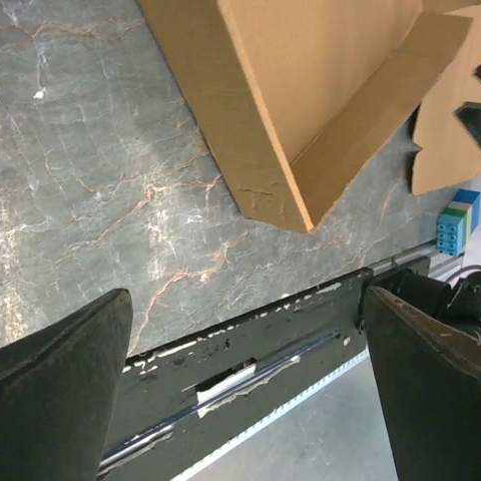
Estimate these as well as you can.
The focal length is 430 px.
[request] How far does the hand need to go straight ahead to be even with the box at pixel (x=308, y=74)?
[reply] 24 centimetres more.
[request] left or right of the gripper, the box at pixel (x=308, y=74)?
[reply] It's right for the box at pixel (x=308, y=74).
